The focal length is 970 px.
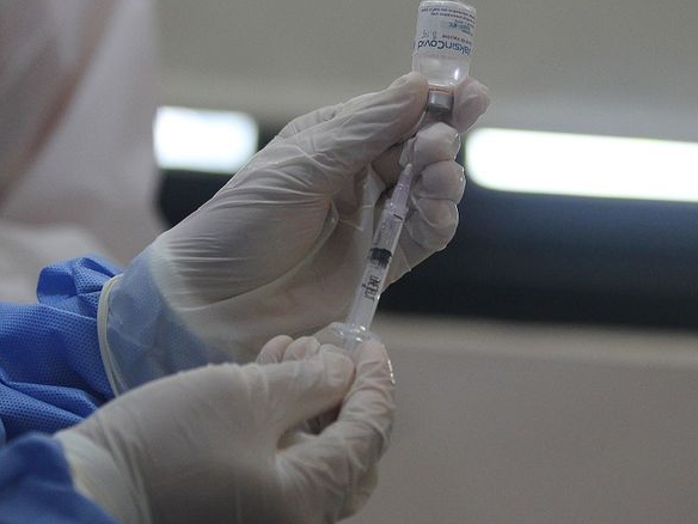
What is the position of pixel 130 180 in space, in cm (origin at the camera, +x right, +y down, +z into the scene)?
(-44, -17, 198)

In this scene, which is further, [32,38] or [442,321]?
[442,321]

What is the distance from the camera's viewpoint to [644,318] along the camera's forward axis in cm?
231

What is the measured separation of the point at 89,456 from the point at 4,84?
1355mm

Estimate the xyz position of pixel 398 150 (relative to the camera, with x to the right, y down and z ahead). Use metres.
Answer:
(0.05, -0.11, 0.96)

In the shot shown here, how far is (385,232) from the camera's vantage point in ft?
3.05

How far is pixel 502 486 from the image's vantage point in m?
1.98

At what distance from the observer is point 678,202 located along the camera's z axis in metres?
2.16

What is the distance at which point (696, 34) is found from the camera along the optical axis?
80.8 inches

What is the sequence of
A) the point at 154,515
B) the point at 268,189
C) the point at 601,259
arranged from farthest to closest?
the point at 601,259 > the point at 268,189 > the point at 154,515

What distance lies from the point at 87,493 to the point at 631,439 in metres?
1.57

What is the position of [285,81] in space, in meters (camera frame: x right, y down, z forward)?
(-0.16, -0.44, 2.38)

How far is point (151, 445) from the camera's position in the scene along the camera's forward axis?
72cm

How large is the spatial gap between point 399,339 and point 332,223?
1.27m

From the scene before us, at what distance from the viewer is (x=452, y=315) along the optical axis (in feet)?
7.74

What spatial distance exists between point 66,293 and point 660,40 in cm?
151

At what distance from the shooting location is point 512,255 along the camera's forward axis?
2301mm

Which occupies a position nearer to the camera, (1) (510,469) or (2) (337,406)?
(2) (337,406)

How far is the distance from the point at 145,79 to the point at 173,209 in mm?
424

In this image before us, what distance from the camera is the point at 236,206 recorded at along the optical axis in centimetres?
96

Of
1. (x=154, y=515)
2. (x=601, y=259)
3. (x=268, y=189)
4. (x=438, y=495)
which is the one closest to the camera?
(x=154, y=515)

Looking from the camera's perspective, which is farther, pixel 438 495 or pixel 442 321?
pixel 442 321

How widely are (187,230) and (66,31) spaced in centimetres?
115
